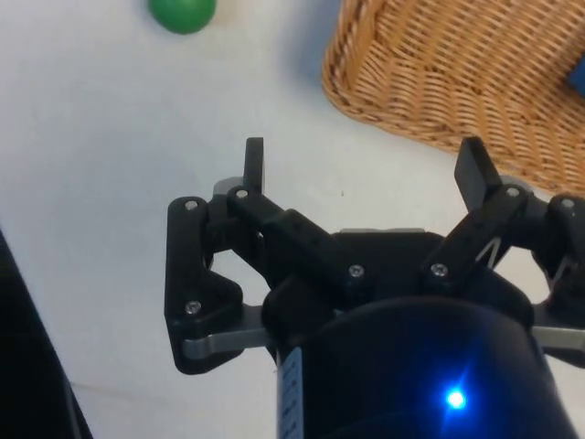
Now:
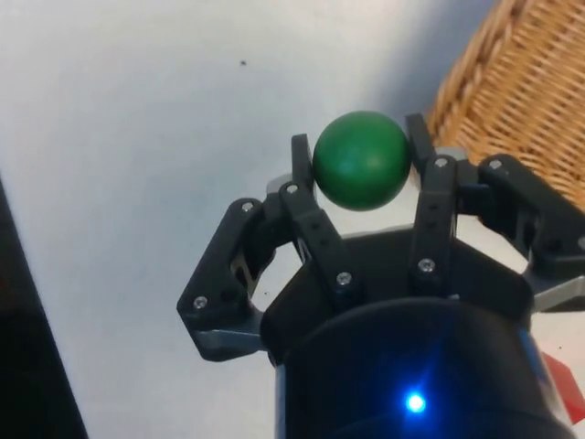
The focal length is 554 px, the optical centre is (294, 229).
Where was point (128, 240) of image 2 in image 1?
[77, 176]
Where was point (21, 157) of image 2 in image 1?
out of view
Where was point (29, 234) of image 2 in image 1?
out of view
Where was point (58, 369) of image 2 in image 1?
[26, 306]
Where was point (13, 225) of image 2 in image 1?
out of view
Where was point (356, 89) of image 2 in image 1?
[275, 18]
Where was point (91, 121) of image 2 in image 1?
[30, 61]
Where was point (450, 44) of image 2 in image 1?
out of view
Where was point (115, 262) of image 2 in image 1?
[68, 199]
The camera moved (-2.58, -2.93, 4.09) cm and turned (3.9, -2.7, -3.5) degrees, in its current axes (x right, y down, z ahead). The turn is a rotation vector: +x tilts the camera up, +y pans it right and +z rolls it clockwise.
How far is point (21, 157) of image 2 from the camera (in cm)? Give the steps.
In image 1: out of view, so can't triangulate
Estimated depth ≈ 37.7 cm
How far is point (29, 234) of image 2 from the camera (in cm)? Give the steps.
In image 1: out of view, so can't triangulate
Estimated depth ≈ 41.5 cm
